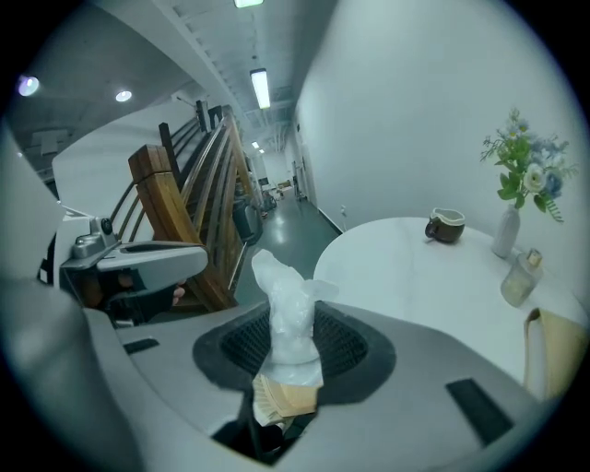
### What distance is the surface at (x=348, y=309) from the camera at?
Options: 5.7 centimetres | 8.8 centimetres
8.8 centimetres

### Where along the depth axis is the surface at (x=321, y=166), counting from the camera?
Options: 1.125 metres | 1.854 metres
1.854 metres

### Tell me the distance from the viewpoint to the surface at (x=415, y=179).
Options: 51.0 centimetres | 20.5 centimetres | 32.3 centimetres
51.0 centimetres

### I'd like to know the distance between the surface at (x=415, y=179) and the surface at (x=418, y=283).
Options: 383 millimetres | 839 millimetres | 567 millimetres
567 millimetres

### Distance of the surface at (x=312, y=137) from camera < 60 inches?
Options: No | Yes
No

